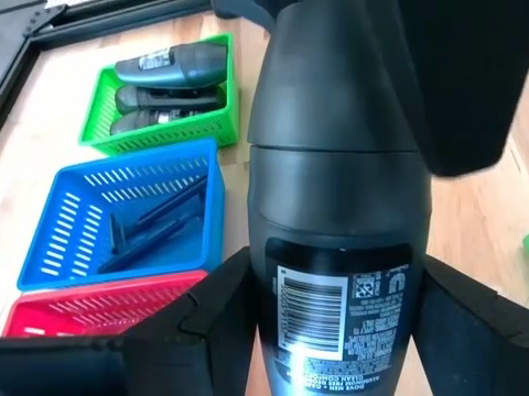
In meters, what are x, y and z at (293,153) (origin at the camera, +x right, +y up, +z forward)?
(0.006, 0.009, 0.073)

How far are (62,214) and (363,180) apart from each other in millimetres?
322

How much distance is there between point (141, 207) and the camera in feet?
1.16

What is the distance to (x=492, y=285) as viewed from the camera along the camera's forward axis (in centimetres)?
23.1

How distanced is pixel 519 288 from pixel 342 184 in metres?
0.23

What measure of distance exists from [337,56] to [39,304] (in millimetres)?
293

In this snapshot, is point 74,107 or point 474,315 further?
point 74,107

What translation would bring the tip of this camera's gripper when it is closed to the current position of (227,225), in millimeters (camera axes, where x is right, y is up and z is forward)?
(-52, -5, 213)

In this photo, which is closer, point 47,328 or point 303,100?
point 303,100

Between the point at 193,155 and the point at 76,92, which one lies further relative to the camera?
the point at 76,92

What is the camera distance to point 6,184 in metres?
0.44

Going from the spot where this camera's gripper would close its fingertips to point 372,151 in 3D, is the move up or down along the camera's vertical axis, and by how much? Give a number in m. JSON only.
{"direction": "up", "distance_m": 0.029}

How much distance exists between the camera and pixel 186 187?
0.33 meters

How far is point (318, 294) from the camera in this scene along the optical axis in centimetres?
7.5

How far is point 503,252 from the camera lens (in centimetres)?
24.0

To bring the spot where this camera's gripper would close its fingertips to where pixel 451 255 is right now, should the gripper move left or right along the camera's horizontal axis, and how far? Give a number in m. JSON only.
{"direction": "right", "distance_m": 0.117}

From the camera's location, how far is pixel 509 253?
238 millimetres

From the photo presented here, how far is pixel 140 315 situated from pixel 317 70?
0.27 meters

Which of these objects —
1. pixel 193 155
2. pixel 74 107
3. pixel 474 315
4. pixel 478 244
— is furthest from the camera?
pixel 74 107

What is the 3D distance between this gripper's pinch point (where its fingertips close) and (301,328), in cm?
3.2

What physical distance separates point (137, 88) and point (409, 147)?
37.0 centimetres

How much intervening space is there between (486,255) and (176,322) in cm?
25.2

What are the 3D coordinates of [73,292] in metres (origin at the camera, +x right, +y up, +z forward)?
(-0.134, -0.067, 0.262)

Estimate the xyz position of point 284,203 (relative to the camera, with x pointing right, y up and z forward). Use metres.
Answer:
(0.004, -0.001, 0.075)

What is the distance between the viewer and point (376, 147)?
0.223 ft

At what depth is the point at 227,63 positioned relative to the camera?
34.7 cm

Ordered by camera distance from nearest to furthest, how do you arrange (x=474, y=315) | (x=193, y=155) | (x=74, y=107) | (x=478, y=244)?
(x=474, y=315) → (x=478, y=244) → (x=193, y=155) → (x=74, y=107)
